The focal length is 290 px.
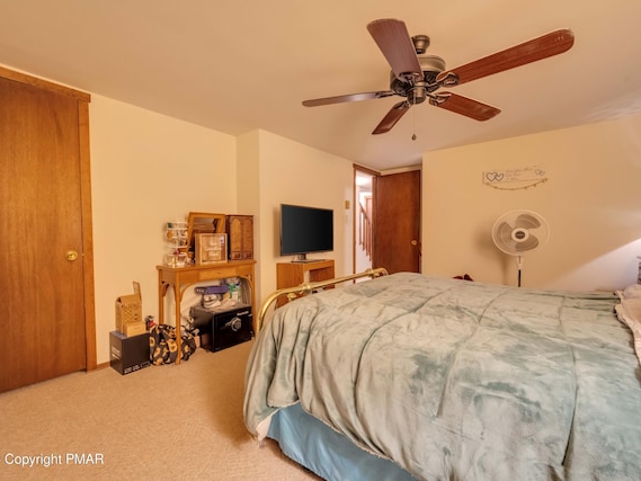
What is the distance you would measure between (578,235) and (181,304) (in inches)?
167

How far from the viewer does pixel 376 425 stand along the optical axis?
103 centimetres

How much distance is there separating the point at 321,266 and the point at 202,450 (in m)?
2.23

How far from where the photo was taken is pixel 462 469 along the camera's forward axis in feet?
2.83

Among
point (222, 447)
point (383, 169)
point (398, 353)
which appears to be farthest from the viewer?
point (383, 169)

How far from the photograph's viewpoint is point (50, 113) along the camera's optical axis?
2.13m

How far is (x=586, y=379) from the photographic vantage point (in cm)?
84

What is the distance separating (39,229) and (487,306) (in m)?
3.04

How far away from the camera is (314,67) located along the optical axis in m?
1.96

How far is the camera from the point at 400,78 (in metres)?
1.53

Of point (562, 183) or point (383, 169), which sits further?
point (383, 169)

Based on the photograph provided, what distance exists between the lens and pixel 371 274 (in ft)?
8.11

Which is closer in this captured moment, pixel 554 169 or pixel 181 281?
pixel 181 281

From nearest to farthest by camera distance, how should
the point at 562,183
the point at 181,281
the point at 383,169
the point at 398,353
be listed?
the point at 398,353 < the point at 181,281 < the point at 562,183 < the point at 383,169

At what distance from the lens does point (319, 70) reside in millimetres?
1992

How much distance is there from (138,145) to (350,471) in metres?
2.91

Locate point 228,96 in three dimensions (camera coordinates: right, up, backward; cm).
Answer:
(-77, 121, -239)

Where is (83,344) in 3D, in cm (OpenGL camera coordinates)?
(-190, -83, -230)

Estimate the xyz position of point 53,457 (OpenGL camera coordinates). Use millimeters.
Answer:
(-1354, -1102, -1448)

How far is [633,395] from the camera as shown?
2.53 ft

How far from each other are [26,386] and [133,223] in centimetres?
139

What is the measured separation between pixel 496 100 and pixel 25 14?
320 centimetres

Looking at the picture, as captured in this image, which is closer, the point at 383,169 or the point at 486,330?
the point at 486,330
